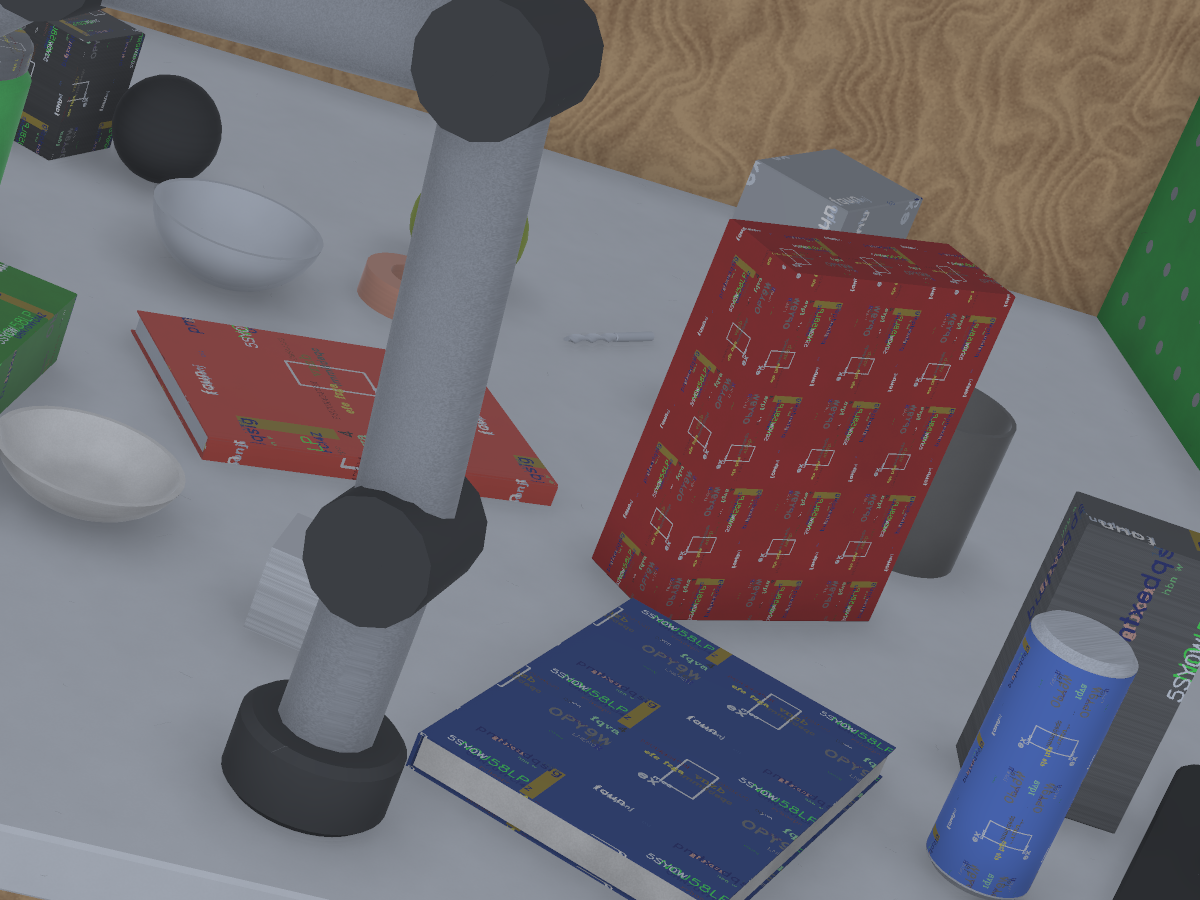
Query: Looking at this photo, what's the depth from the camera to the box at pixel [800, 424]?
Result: Approx. 1.54 metres.
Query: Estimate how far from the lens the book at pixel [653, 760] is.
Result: Approx. 1.38 metres.
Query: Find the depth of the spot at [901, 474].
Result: Approx. 1.60 metres.
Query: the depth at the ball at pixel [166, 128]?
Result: Approx. 1.81 metres.
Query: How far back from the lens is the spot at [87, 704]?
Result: Approx. 1.29 metres.
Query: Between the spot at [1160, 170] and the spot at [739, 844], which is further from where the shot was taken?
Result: The spot at [1160, 170].
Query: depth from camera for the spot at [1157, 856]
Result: Approx. 1.50 metres.
